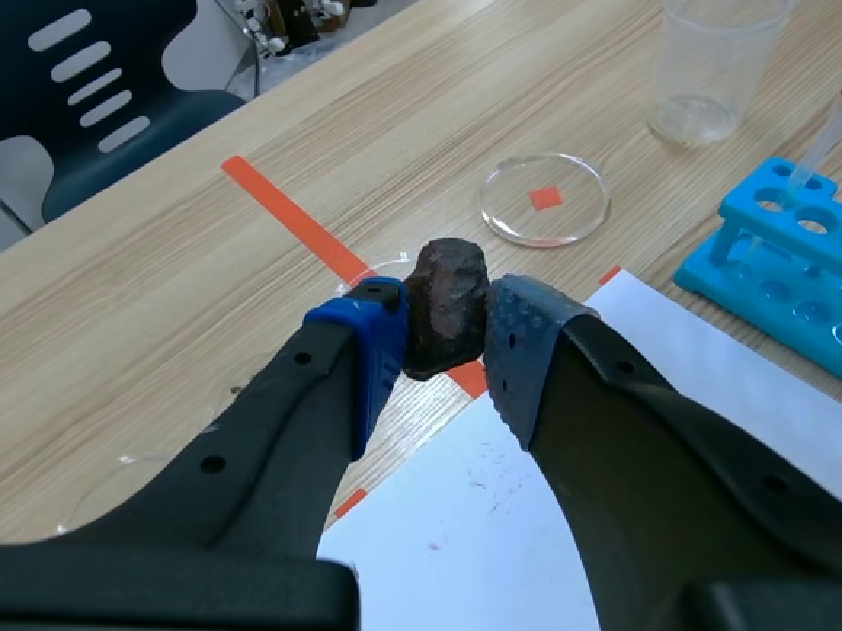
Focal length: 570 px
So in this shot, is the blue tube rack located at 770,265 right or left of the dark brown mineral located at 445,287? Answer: Right.
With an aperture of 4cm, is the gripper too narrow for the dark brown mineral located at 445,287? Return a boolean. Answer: False
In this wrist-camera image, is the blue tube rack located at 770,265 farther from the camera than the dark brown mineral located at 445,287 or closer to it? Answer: Farther.
